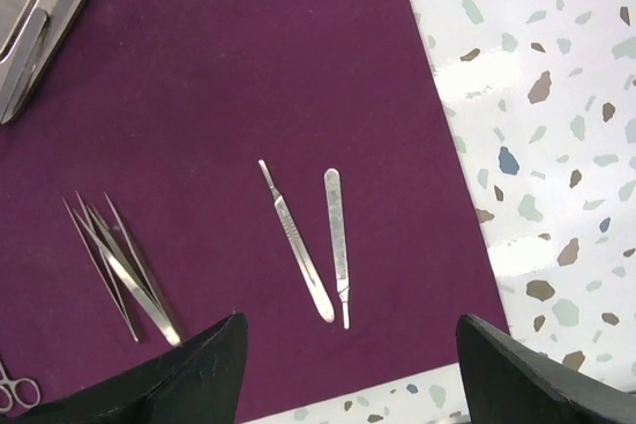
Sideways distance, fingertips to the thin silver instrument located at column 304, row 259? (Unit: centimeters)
Roughly 3.9 centimeters to the left for the thin silver instrument located at column 304, row 259.
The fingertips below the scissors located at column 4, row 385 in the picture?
No.
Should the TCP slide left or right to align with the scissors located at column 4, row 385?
Pretty sure it's left.
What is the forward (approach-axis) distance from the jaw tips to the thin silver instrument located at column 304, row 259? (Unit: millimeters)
Something like 152 millimeters.
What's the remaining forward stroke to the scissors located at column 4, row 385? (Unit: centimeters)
Roughly 10.0 centimeters.
